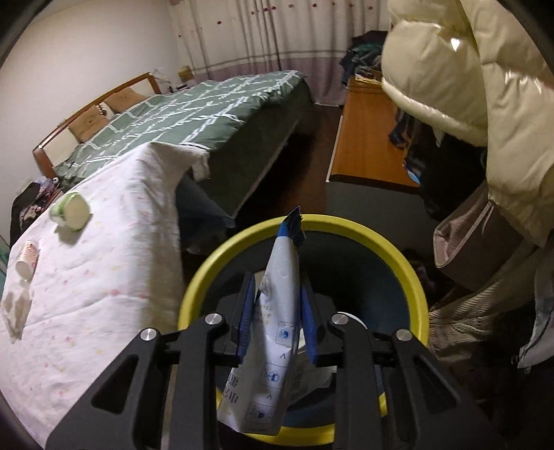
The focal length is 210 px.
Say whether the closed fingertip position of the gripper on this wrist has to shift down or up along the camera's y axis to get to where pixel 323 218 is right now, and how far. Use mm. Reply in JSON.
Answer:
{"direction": "up", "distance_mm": 45}

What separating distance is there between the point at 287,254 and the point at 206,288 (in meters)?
0.140

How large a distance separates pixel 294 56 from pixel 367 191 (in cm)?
259.2

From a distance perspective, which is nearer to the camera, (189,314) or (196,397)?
(196,397)

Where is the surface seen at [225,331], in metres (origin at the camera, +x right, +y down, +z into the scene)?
(-0.018, 0.040, 0.072)

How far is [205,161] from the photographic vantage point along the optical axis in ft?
1.470

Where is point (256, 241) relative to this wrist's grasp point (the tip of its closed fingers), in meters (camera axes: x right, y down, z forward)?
(-0.022, -0.019, 0.114)

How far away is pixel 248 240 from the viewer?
0.784ft

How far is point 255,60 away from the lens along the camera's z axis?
87.10 inches

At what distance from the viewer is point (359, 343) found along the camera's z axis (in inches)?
2.39

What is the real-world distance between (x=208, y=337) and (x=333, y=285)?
23.0cm

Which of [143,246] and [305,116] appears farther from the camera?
[305,116]

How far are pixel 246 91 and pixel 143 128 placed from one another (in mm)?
778

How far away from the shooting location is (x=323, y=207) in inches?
50.58

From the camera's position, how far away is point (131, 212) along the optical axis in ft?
0.722

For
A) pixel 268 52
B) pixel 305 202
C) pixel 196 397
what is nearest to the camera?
pixel 196 397

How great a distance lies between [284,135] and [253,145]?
1.465ft

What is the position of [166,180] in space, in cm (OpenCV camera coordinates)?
(-19.7, -8.4, 34.3)

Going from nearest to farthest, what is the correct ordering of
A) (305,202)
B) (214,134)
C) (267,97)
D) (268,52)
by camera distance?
(214,134)
(267,97)
(305,202)
(268,52)

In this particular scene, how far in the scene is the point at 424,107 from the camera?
165 mm

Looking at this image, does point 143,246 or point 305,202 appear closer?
point 143,246

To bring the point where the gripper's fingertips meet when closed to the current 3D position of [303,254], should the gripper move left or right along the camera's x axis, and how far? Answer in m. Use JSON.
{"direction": "right", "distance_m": 0.034}

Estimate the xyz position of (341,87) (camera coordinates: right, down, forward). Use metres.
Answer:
(0.828, -1.746, 2.151)

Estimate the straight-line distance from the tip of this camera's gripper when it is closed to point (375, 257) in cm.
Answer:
13.6

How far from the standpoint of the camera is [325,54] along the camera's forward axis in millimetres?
1894

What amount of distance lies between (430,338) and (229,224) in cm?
54.4

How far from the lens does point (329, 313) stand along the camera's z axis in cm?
8.0
